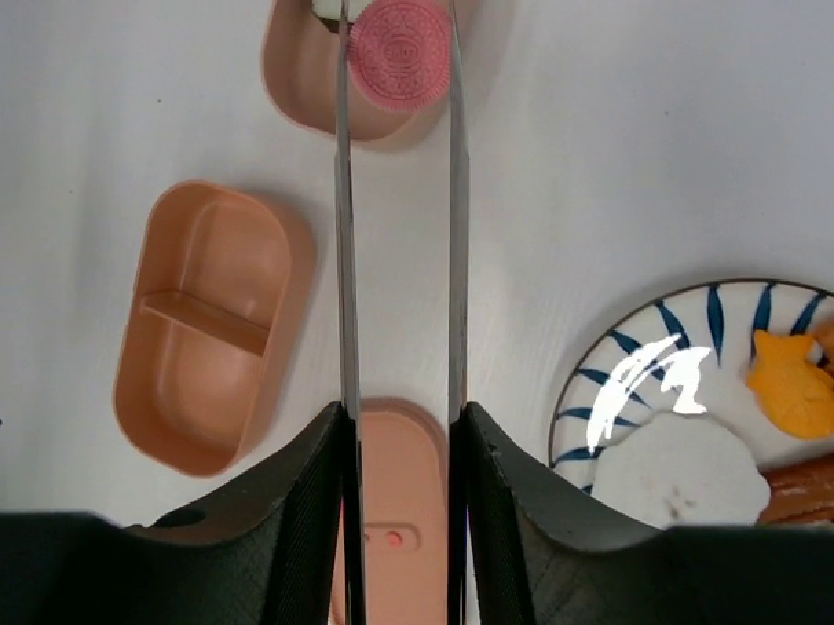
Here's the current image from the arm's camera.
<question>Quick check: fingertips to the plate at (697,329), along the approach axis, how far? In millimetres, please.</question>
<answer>115 millimetres.</answer>
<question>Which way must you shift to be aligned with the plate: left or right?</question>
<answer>Right.</answer>
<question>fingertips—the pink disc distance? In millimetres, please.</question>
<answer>96 millimetres.</answer>
